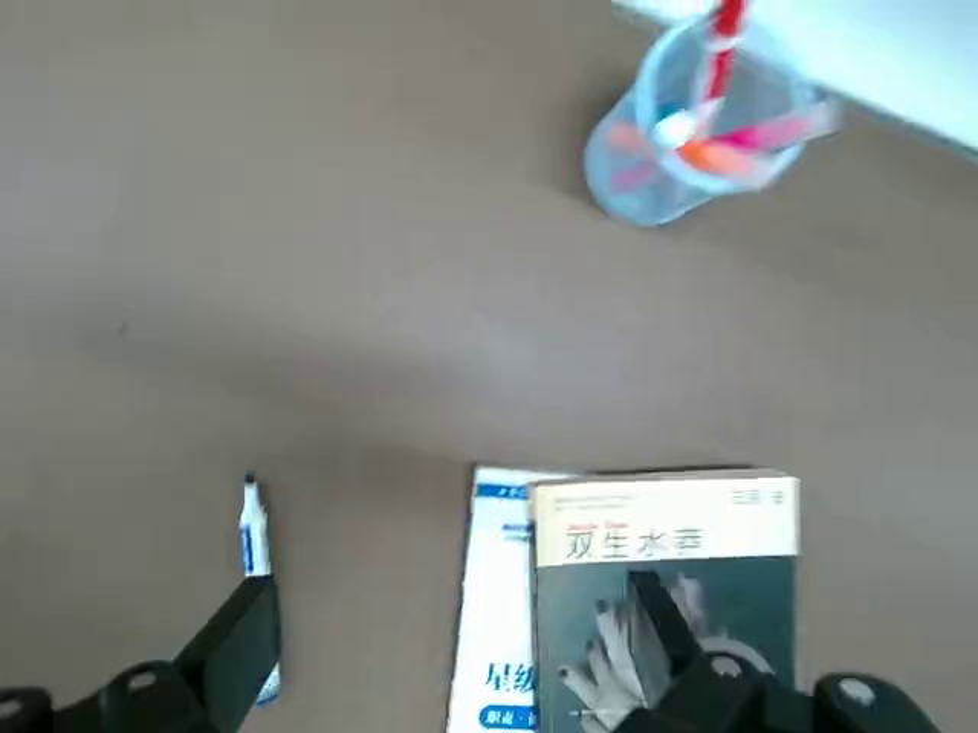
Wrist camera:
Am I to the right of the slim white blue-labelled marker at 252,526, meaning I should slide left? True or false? true
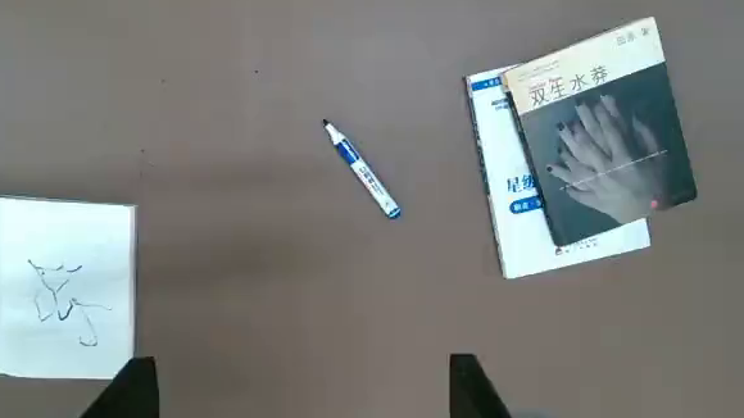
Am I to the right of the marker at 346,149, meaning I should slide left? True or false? false
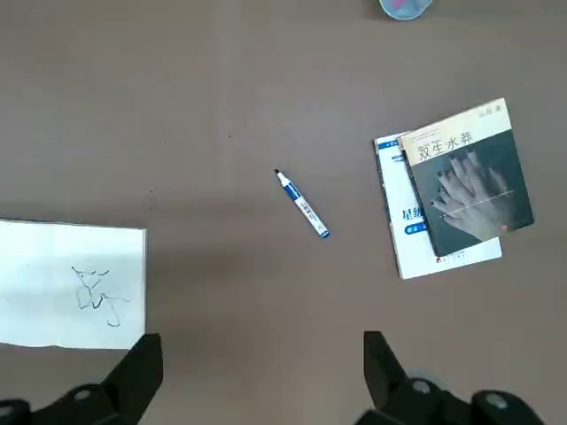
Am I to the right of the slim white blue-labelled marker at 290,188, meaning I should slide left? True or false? false
